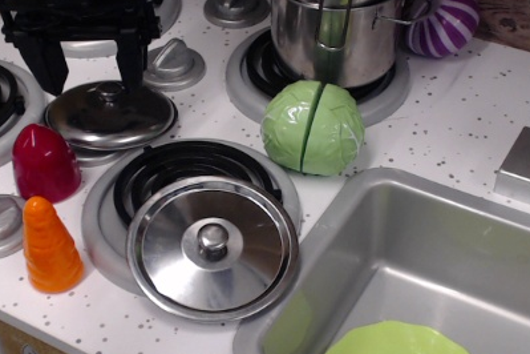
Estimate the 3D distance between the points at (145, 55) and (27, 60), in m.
0.07
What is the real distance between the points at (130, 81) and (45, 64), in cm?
5.5
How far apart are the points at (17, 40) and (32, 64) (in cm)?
1.9
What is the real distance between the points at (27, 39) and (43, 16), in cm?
2.4
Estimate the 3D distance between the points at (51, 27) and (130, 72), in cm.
5.6
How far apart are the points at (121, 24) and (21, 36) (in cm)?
6.3
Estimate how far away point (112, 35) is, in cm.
50.8
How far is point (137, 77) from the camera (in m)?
0.52
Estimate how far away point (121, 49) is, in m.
0.51
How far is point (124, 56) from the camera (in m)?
0.51
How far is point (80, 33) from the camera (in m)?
0.51
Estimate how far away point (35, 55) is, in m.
0.51
